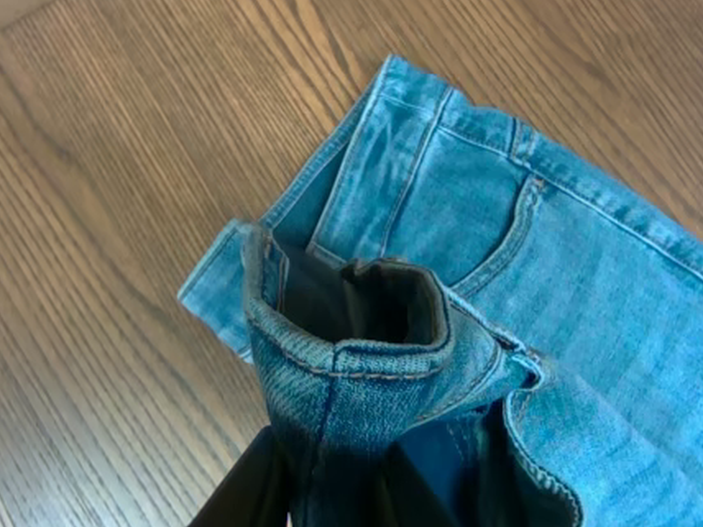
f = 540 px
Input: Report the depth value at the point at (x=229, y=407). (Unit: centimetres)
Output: About 27.7 cm.
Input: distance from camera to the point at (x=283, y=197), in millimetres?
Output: About 292 mm.
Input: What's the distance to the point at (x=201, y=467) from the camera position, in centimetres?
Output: About 27.2 cm.
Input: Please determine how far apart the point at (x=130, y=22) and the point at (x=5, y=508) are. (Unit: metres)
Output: About 0.271 m.
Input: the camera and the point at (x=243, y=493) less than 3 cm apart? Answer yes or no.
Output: No.
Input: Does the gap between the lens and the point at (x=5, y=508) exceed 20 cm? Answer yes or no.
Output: Yes.
